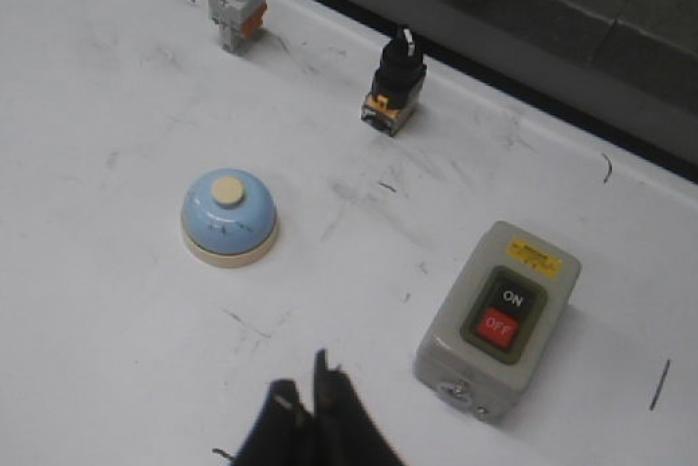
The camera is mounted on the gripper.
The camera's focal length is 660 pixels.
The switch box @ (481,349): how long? Roughly 108 mm.
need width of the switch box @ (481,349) About 55 mm.
